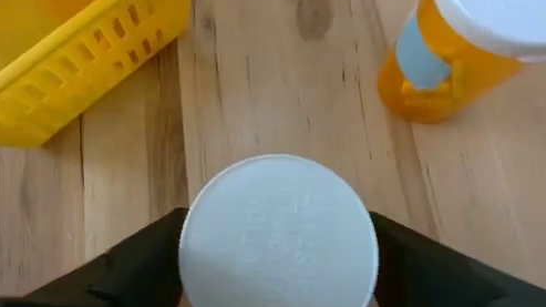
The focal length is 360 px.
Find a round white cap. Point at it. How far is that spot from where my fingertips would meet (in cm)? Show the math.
Where the fingertips would meet: at (280, 230), depth ≈ 11.0 cm
Round white cap: at (278, 255), depth ≈ 8.0 cm
Forward = object depth - fingertip depth = 8.0 - 11.0 = -3.0 cm
Right of the fingertips ≈ -0.3 cm
Down from the fingertips ≈ 0.1 cm
Distance = √(forward² + right² + down²) = √((-3.0)² + (-0.3)² + 0.1²) = 3.0 cm
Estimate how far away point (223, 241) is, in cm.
8.2
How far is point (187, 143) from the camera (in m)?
0.155
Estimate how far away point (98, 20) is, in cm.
10.9
